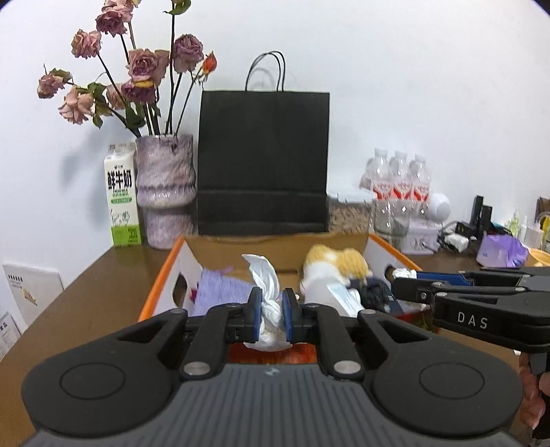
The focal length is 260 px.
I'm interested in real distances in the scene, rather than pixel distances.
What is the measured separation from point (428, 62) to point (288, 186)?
56.6 cm

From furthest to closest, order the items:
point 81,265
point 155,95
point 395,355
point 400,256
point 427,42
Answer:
point 81,265 → point 427,42 → point 155,95 → point 400,256 → point 395,355

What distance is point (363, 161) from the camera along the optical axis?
600mm

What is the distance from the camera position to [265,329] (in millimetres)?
130

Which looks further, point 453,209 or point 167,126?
point 453,209

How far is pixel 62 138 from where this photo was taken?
1.725ft

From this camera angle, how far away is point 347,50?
50.2 centimetres

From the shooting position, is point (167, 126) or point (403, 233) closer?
point (167, 126)

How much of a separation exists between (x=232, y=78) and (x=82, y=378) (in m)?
0.617

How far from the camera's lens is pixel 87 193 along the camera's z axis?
584 mm

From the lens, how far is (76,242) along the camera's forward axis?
62.5 centimetres

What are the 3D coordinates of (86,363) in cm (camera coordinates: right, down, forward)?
(-5.0, 3.6, 4.9)

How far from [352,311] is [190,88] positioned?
0.577 m

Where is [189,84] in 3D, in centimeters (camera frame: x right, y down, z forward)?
(-19.6, -34.5, 51.2)

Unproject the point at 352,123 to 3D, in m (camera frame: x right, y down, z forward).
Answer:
(0.195, -0.261, 0.568)

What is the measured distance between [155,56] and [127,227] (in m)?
0.372

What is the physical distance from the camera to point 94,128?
1.742ft

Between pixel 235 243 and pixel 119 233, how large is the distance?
0.311 metres

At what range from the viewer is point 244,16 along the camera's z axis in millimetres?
463

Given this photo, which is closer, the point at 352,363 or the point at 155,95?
the point at 352,363

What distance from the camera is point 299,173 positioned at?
49.0cm

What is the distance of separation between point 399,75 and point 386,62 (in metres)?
0.048

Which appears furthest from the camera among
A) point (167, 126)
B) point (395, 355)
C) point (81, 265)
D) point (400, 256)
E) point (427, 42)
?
point (81, 265)
